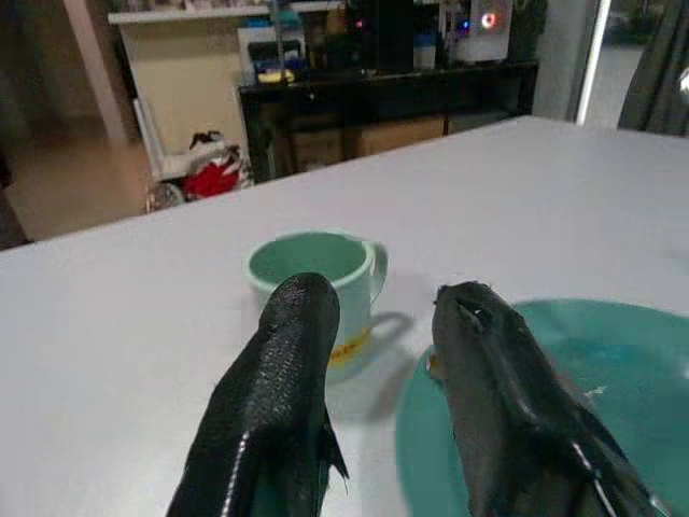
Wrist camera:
1. What is the distance between the camera and the spot at column 382, row 355? Tell me briefly.
It's roughly 30.2 cm from the lens.
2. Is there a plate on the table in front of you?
Yes, there is a plate on the table.
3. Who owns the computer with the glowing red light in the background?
I can't tell who owns it from the photo.
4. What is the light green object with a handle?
It is a mug.
5. Find the depth of the spot at column 48, row 498. Tell me briefly.
Maybe 22.4 cm.
6. Which is at a greater distance from the camera, the mug at column 353, row 306 or the spot at column 494, row 227? Tell me briefly.
the spot at column 494, row 227
